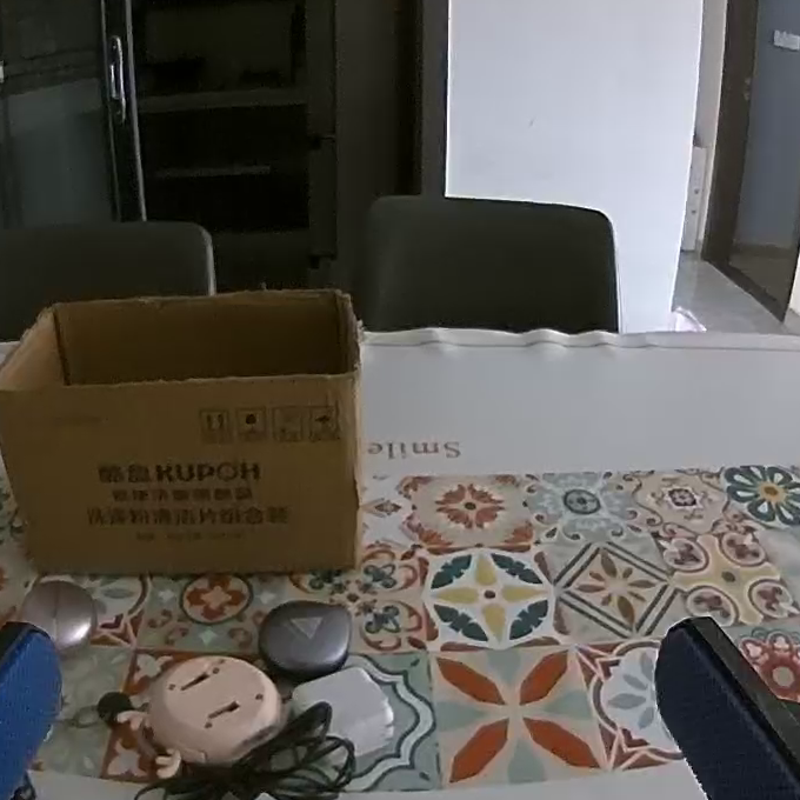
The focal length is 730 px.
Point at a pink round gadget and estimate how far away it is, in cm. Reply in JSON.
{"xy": [219, 710], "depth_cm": 34.9}
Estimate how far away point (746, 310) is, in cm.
296.8
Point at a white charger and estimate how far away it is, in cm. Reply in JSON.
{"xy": [362, 706], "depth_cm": 35.8}
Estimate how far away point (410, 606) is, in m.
0.463
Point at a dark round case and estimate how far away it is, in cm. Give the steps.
Pixel: (304, 635)
Edges: (257, 642), (351, 642)
Apparent size = 351 - 257 = 94 px
Real size ≈ 5.5 cm
Distance from the camera = focal length * real size / apparent size = 730 * 5.5 / 94 = 42.7 cm
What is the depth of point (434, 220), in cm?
99.2
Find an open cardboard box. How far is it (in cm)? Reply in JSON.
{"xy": [190, 433], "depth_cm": 42.0}
